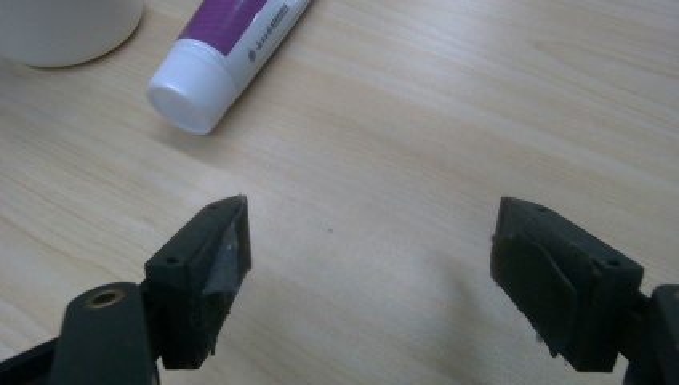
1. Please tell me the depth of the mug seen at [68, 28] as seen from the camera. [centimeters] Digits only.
14.6
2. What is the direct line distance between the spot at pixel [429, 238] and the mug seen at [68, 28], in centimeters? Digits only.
17.2
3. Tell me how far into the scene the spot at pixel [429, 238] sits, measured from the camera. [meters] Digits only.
0.127
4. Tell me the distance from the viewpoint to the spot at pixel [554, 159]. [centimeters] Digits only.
14.2
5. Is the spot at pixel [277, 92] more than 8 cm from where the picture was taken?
Yes.
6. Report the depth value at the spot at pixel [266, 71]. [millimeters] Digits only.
162
